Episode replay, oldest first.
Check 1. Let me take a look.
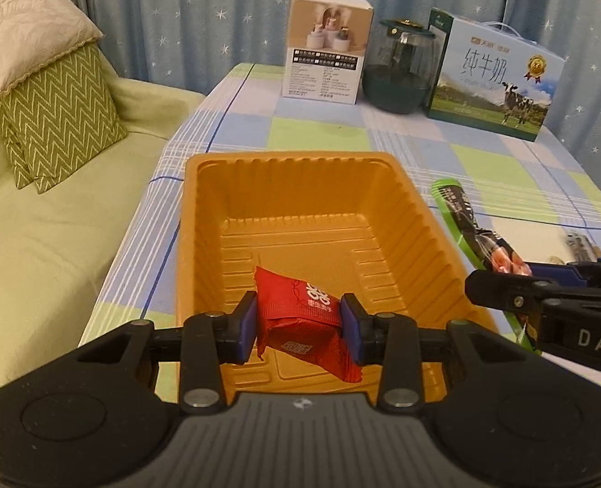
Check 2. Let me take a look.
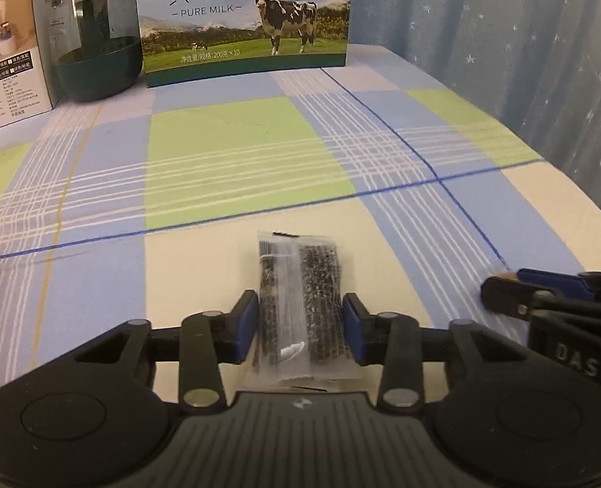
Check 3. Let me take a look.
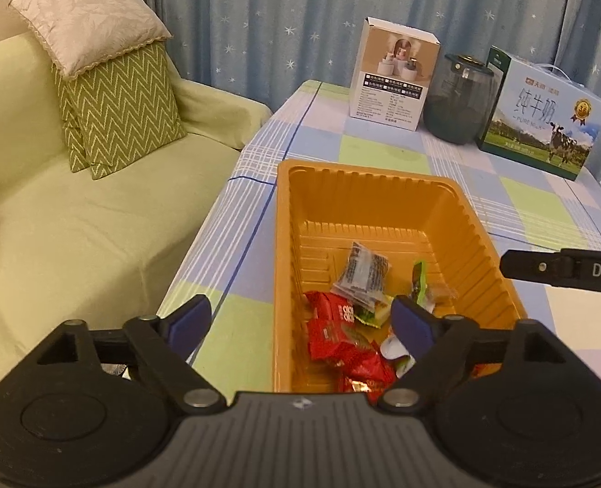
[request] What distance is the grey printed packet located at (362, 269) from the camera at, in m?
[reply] Approx. 0.304 m.
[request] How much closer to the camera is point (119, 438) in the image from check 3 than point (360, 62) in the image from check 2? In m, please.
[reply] 0.401 m.
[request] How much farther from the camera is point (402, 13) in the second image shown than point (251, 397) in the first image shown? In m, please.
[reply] 0.465 m.
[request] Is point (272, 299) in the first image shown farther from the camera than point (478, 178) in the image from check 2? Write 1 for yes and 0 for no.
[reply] 0
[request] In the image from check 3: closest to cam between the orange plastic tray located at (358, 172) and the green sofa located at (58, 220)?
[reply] The orange plastic tray.
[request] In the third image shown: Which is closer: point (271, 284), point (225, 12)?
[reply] Point (271, 284).
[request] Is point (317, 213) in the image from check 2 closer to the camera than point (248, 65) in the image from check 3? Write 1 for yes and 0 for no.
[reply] 1
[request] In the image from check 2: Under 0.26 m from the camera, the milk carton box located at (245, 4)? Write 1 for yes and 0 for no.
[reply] 0
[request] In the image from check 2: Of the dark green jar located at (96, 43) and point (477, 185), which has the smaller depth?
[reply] Point (477, 185).
